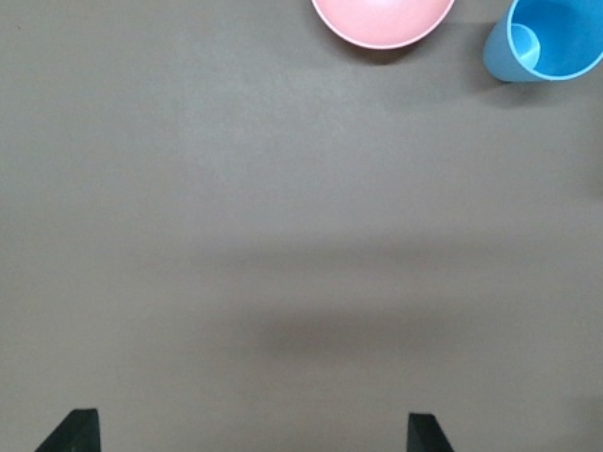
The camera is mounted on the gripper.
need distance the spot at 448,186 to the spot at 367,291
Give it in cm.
about 13.6cm

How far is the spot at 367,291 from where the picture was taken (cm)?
about 54.8cm

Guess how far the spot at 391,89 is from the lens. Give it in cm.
about 52.1cm

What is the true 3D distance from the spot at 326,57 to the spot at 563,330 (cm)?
about 37.3cm

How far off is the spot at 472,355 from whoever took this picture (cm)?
about 55.4cm

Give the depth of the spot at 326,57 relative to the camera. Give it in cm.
about 51.9cm

